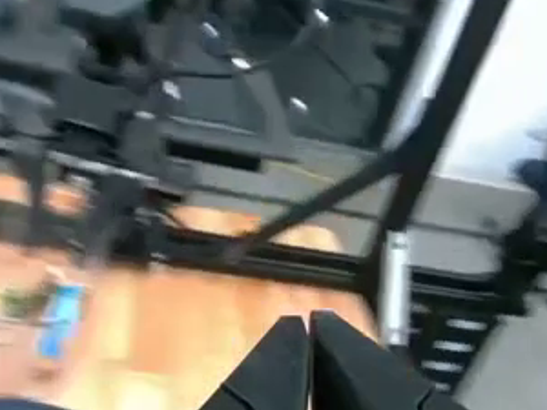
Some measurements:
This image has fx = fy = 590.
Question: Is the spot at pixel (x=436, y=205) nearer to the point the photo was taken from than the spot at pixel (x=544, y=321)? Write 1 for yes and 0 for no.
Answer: 0

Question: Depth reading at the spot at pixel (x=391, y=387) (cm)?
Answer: Roughly 7.3cm from the viewpoint.

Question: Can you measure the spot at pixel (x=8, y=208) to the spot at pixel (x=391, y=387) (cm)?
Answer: Best guess: 81.4cm.

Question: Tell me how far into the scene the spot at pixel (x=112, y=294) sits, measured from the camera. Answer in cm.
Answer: The spot at pixel (x=112, y=294) sits about 71.8cm away.

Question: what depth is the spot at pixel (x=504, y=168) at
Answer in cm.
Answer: Estimated at 342.5cm.

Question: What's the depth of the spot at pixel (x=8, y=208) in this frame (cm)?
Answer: About 79.2cm.

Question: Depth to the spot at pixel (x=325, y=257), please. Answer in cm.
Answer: It's about 91.3cm away.

